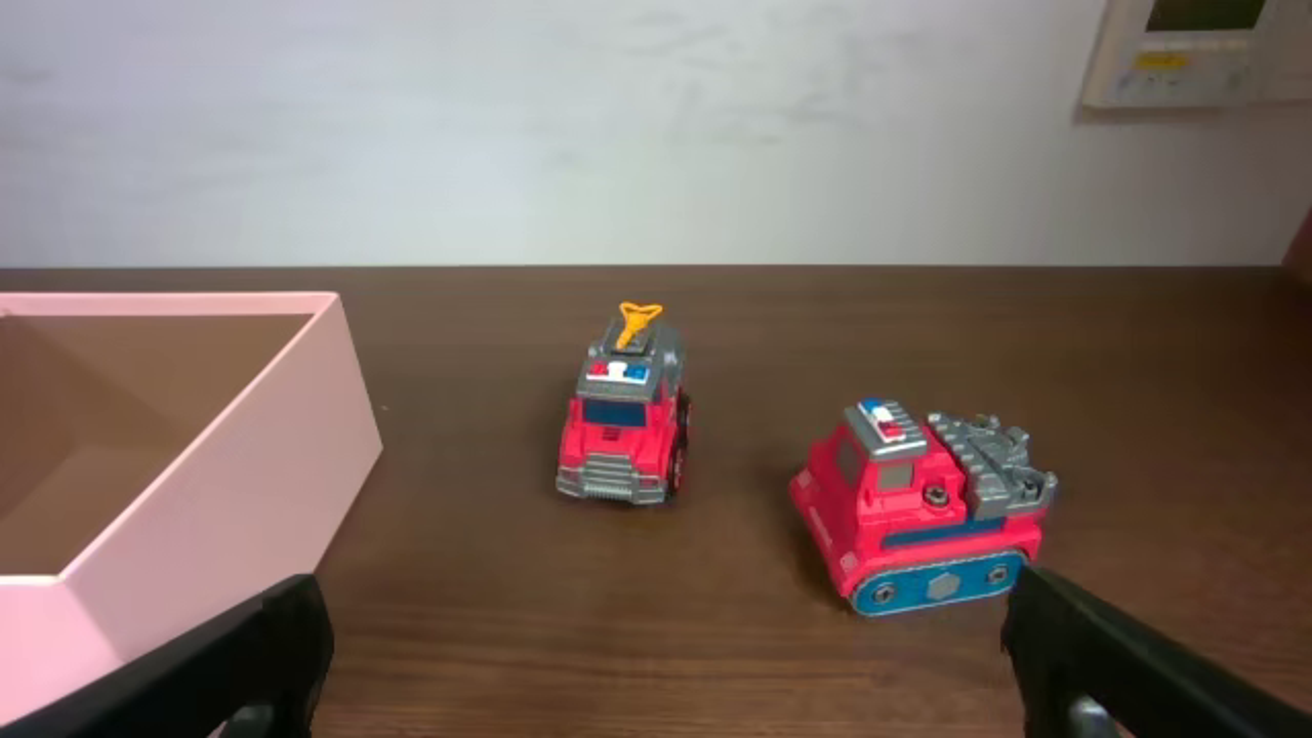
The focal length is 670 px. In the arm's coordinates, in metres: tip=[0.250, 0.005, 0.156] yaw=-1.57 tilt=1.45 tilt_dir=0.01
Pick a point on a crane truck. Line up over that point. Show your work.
Crane truck: at (626, 429)
Spot straight below the gripper: below the image
Error right in the image ≈ -0.016 m
Error up in the image ≈ 0.204 m
Image right, in the arm's axes = (cos(yaw), sin(yaw)) = (cos(-1.57), sin(-1.57)) = (0.001, -1.000)
Image up, in the arm's axes = (-sin(yaw), cos(yaw)) = (1.000, 0.001)
Move = error right · image right + error up · image up = -0.016 · (0.001, -1.000) + 0.204 · (1.000, 0.001) = (0.204, 0.016) m
Goal = tip + move = (0.250, 0.005) + (0.204, 0.016) = (0.454, 0.021) m
Length of the move = √(0.204² + 0.016²) = 0.205 m
Lined up to begin with (within 0.02 m)? 0.205 ≥ 0.02, so no
